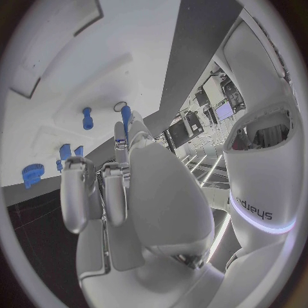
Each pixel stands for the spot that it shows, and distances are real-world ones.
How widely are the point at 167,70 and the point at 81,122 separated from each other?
148 millimetres

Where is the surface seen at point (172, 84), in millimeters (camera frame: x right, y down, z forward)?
(39, -116, 155)

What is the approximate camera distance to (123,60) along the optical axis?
6.4 cm

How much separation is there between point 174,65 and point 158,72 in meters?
0.034

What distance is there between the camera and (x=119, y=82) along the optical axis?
0.277ft

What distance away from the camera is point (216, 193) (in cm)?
38.3

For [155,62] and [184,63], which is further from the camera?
[184,63]

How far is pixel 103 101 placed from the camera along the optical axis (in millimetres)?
94

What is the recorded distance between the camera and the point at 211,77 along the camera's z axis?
143.7 centimetres

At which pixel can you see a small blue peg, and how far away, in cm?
(126, 115), 12.5 cm

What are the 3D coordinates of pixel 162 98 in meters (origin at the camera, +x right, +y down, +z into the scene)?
(0.022, -0.107, 0.194)

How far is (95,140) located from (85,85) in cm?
14.0

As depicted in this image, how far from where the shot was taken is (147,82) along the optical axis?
0.113m

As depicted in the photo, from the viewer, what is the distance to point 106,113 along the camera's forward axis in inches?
4.62

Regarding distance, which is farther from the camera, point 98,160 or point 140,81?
point 98,160

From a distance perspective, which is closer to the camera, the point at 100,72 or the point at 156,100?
the point at 100,72

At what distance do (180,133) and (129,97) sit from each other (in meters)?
1.297

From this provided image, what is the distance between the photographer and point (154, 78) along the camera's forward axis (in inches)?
4.43
